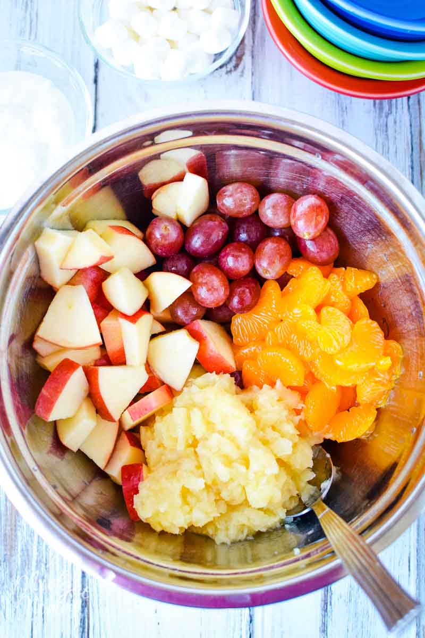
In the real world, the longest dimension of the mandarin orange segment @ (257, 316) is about 3.6 centimetres.
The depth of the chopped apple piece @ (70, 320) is 44.8 centimetres.
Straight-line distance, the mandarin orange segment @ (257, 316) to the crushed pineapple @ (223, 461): 7.7 centimetres.
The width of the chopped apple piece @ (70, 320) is 3.1 centimetres.
